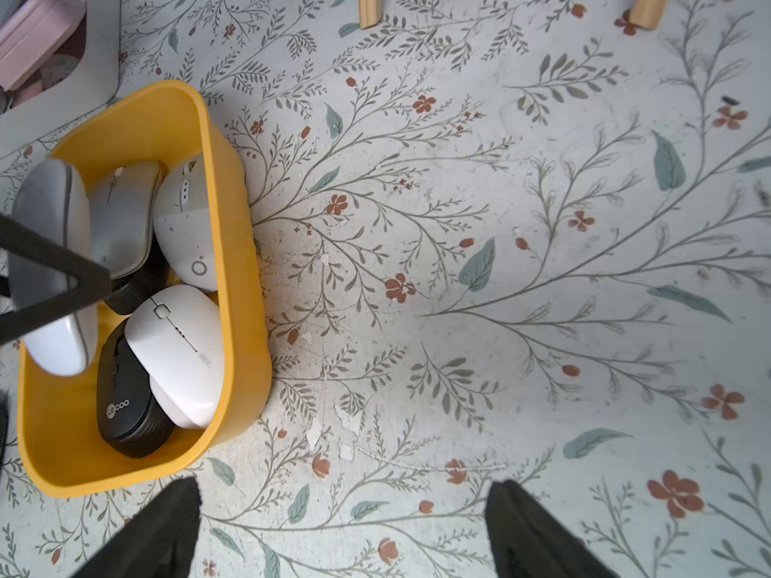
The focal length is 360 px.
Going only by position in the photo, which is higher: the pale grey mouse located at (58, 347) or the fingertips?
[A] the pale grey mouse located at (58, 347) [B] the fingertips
A
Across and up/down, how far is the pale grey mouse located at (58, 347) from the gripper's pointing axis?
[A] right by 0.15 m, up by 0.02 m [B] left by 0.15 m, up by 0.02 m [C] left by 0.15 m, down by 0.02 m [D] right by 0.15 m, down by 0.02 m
C
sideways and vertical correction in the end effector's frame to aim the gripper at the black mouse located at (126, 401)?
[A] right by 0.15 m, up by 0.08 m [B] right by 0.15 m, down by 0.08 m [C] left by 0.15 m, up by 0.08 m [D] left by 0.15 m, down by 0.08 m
D
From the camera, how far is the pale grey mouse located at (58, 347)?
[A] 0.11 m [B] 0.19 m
B
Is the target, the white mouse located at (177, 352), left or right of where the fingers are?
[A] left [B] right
A
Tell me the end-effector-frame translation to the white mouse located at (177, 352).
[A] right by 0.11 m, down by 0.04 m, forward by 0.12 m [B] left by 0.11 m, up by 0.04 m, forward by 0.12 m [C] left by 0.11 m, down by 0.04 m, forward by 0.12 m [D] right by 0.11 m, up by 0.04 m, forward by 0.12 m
C
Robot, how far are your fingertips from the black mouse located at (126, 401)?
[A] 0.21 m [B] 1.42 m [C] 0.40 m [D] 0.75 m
A
